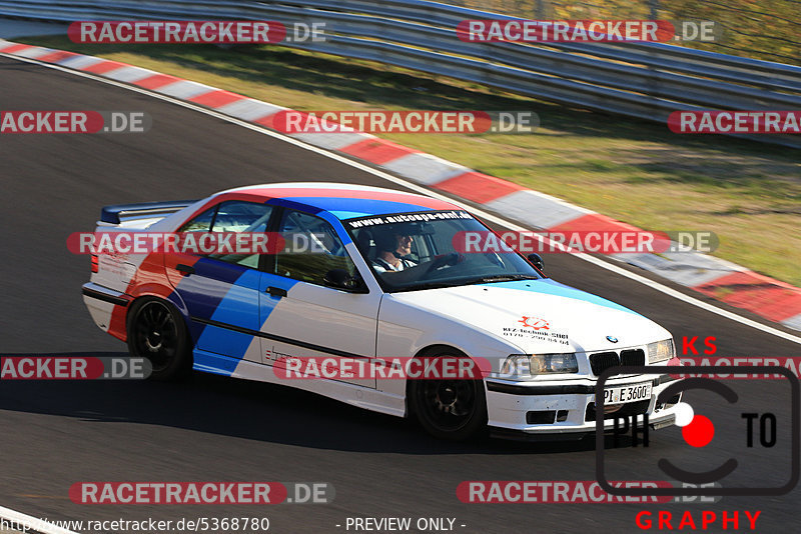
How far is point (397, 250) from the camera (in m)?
14.80
